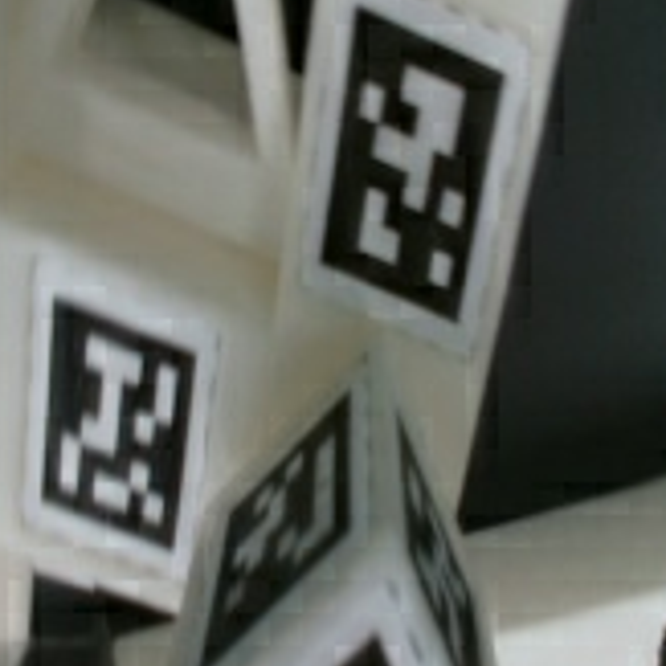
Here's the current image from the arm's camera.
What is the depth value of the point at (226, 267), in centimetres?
about 9.7 cm
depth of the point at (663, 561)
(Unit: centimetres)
about 19.2 cm
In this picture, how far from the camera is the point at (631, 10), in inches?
about 6.9 in
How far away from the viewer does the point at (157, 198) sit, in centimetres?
about 9.8 cm
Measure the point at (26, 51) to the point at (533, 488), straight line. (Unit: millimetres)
about 169 mm
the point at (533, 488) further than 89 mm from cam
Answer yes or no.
yes
